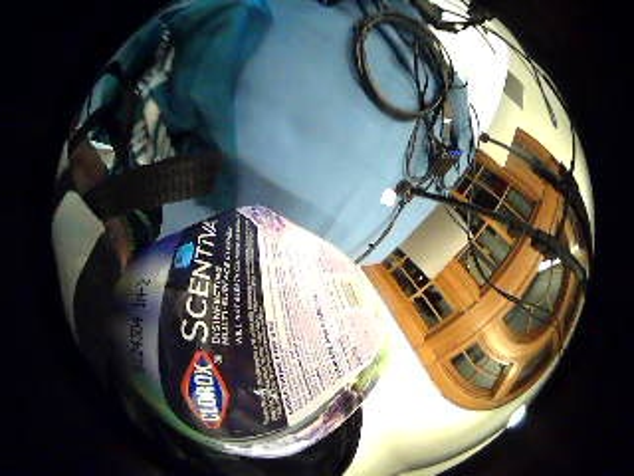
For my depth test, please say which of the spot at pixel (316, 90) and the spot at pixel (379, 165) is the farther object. The spot at pixel (379, 165)
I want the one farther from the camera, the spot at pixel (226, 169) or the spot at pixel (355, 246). The spot at pixel (355, 246)
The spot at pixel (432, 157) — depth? 0.221m
